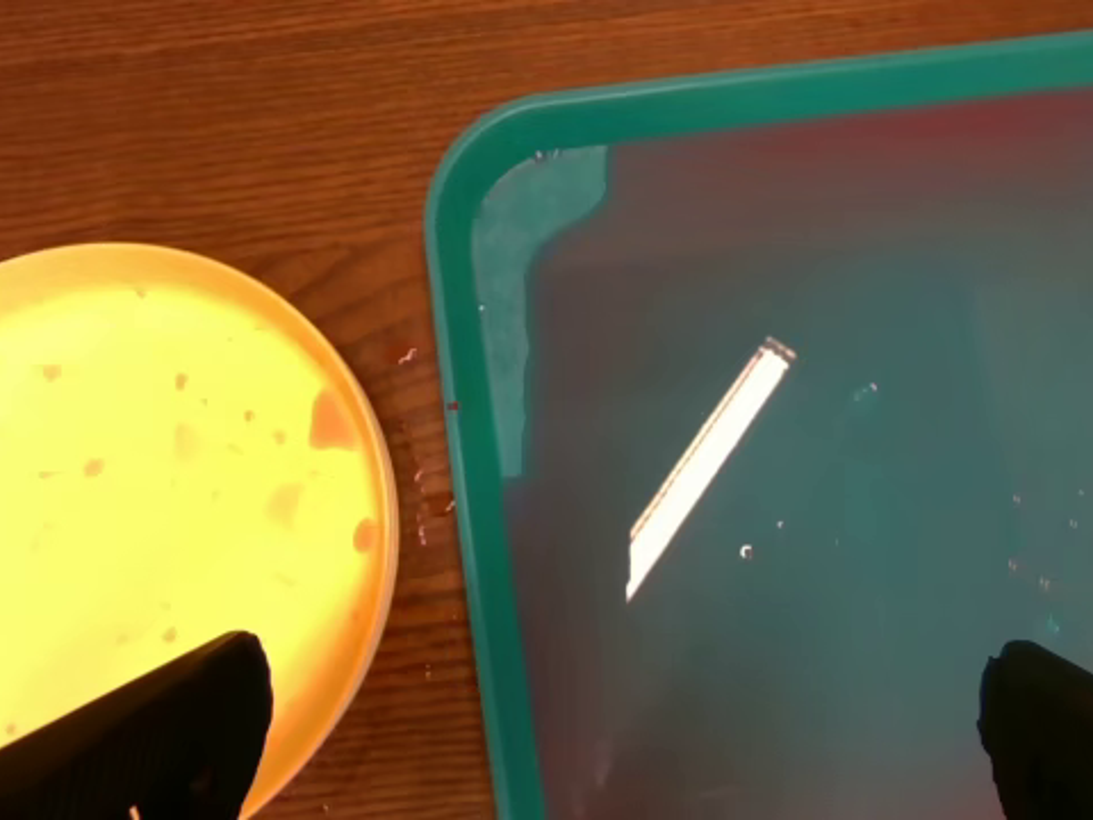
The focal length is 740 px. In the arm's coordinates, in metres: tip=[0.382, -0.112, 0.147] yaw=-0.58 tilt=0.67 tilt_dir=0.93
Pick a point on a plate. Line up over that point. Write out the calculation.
Plate: pixel (149, 497)
Spot straight below the gripper: (601, 614)
Error right in the image ≈ -0.146 m
Error up in the image ≈ 0.035 m
Image right, in the arm's axes = (cos(yaw), sin(yaw)) = (cos(-0.58), sin(-0.58)) = (0.836, -0.548)
Image up, in the arm's axes = (-sin(yaw), cos(yaw)) = (0.548, 0.836)
Move = error right × image right + error up × image up = -0.146 × (0.836, -0.548) + 0.035 × (0.548, 0.836) = (-0.103, 0.109) m
Target = tip + move = (0.382, -0.112) + (-0.103, 0.109) = (0.279, -0.003) m
Distance to move = √((-0.103)² + 0.109²) = 0.150 m
Lined up before moving (within 0.02 m)? 0.150 ≥ 0.02, so no
